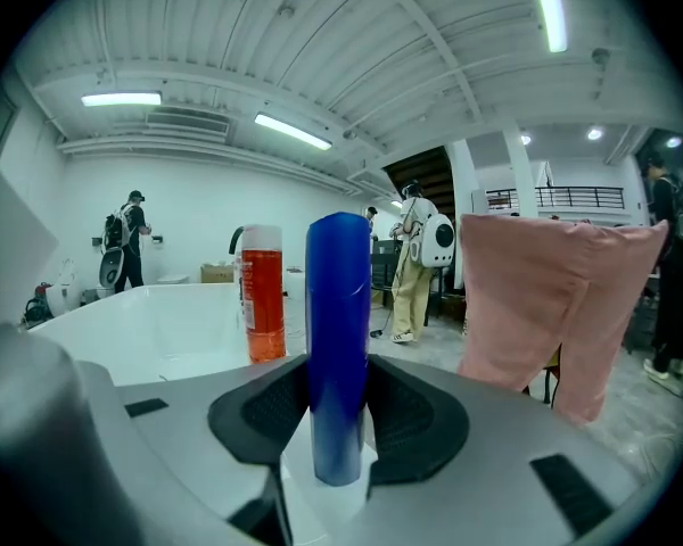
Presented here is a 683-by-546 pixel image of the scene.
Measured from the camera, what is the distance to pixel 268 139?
2.448 metres

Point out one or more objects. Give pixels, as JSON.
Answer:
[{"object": "blue bottle", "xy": [338, 347]}]

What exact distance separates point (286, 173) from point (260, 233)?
3.663 meters

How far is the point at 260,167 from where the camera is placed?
280.1 centimetres

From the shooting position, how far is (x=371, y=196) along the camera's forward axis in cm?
484.1

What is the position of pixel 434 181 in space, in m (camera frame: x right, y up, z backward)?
(1.854, 1.820, -2.947)

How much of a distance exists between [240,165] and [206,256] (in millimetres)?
1776

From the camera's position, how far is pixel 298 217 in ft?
11.802

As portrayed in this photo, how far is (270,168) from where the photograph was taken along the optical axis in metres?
2.914

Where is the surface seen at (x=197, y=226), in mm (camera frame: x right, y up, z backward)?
(-2451, 776, -2363)

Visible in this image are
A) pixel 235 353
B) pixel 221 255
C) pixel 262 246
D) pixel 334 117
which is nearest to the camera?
pixel 262 246

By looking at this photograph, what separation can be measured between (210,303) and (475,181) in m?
5.188

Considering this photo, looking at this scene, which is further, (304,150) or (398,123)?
(304,150)

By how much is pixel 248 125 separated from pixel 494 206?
8509mm

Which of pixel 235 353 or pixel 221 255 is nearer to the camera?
pixel 235 353

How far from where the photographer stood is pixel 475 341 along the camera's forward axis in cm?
46.3

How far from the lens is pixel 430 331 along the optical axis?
1.732 metres

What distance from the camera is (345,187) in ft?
12.663
